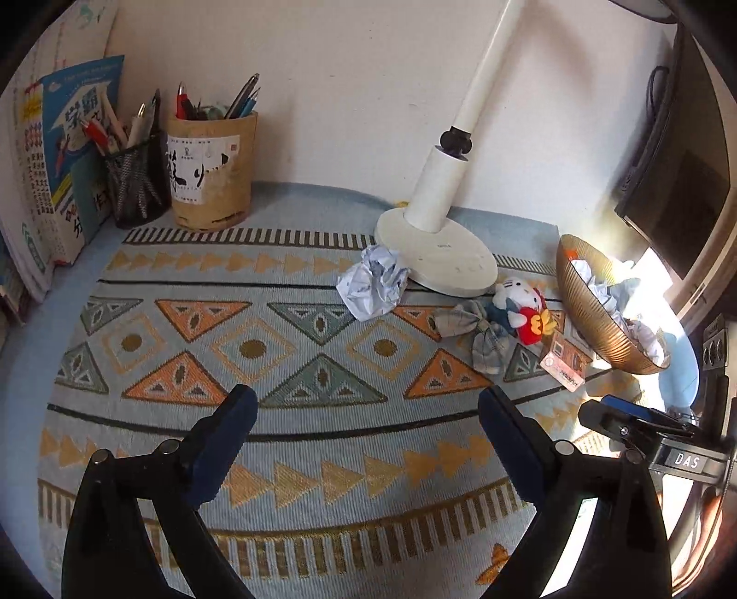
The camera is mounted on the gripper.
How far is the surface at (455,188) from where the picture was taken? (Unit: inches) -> 11.7
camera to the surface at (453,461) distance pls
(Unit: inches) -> 6.6
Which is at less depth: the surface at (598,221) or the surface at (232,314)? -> surface at (232,314)
